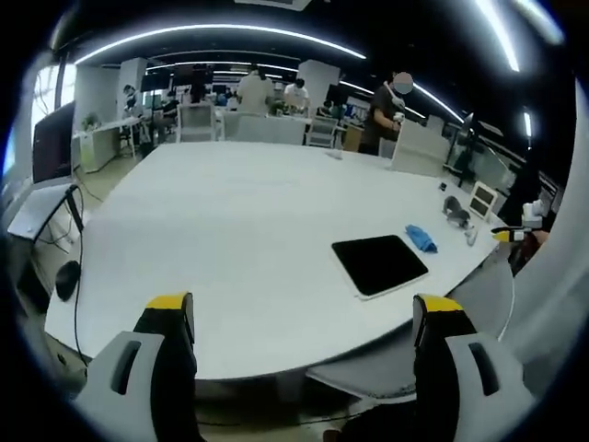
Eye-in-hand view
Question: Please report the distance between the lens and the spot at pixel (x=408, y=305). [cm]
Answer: 34.1 cm, roughly.

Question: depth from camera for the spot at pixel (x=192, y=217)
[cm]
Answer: Its depth is about 49.0 cm.

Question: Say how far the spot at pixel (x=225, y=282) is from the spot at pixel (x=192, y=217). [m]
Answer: About 0.256 m.

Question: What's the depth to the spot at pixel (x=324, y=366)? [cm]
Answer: The depth is 22.9 cm.

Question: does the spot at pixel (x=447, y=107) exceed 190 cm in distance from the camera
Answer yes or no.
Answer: yes

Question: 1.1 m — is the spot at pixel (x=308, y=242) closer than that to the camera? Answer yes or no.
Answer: yes

